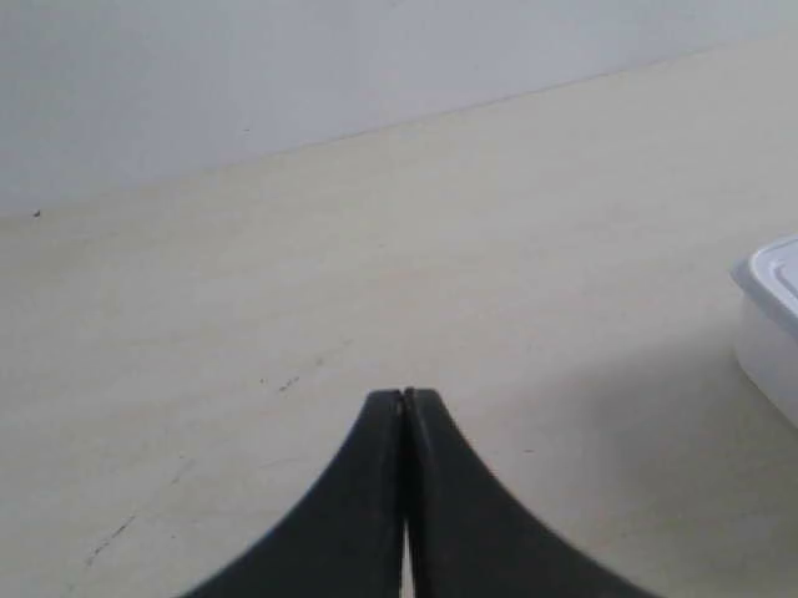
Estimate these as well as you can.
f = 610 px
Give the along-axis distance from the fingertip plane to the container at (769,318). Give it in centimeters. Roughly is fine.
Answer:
Along where the gripper points, the separation between its tips and the container at (769,318) is 16 cm.
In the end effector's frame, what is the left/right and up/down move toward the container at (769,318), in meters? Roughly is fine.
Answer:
In gripper coordinates, pointing the fingers straight at the container at (769,318) calls for a shift of 0.17 m to the right and 0.05 m down.
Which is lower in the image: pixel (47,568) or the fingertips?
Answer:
In the image, pixel (47,568) appears lower than the fingertips.
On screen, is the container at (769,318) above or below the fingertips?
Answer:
In the photo, the container at (769,318) is above the fingertips.
